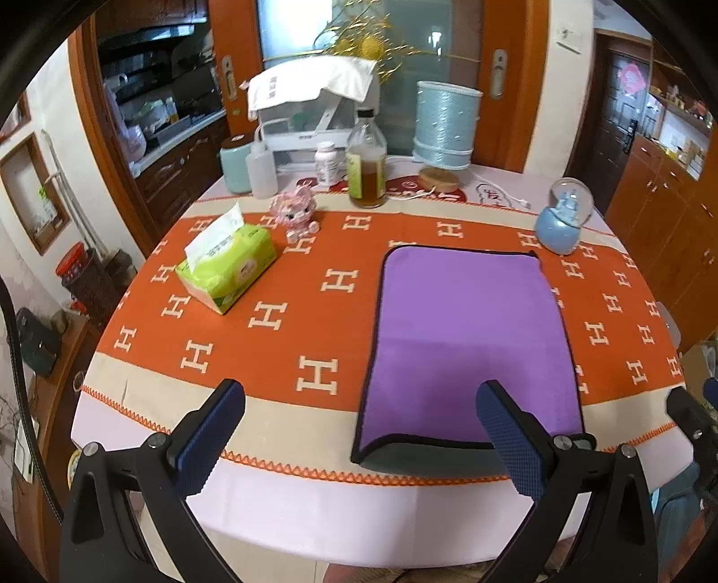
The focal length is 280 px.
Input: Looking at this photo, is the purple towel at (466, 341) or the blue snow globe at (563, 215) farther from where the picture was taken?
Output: the blue snow globe
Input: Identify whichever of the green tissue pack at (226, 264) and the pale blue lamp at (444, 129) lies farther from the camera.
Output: the pale blue lamp
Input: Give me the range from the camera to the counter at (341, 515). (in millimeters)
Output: 213 millimetres
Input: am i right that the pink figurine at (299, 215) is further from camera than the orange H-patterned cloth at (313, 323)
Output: yes
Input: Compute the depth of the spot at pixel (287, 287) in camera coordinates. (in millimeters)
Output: 397 millimetres
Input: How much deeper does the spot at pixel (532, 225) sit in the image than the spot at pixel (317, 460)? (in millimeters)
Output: 248 millimetres
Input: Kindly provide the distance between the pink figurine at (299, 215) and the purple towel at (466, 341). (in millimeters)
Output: 321 millimetres
